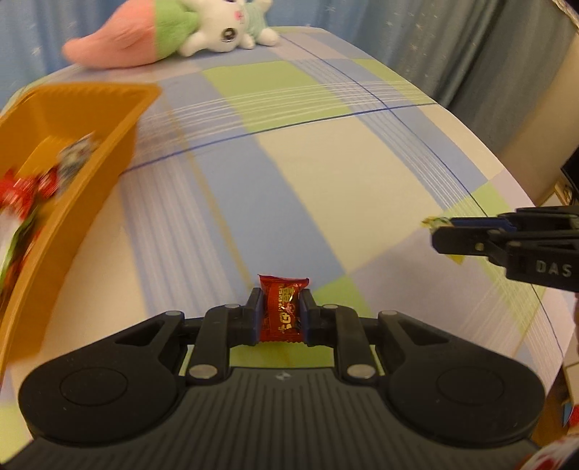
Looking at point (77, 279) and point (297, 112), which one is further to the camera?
point (297, 112)

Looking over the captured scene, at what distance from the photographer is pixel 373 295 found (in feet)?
0.63

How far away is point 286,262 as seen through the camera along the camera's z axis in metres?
0.20

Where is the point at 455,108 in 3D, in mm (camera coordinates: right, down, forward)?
(865, -606, 1049)

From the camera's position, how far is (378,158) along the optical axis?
0.922 ft

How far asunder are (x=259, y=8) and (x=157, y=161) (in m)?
0.39

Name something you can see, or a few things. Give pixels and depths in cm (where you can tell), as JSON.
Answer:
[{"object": "orange tray", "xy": [119, 119]}, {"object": "yellow candy", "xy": [432, 221], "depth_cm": 17.7}, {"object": "red wrapped candy", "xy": [283, 307], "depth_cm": 14.7}]

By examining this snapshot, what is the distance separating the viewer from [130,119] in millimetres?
167

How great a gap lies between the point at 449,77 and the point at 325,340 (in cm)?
141.2

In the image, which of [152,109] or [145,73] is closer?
[152,109]

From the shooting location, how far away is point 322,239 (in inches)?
8.39

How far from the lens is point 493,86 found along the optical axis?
780mm

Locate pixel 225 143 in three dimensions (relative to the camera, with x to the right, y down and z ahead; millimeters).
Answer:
(-57, -86, 258)

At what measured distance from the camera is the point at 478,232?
141mm

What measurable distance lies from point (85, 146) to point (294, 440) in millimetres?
275

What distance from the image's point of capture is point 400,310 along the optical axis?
18.8 centimetres

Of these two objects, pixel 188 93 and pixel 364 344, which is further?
pixel 188 93

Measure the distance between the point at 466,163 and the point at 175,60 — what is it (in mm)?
484
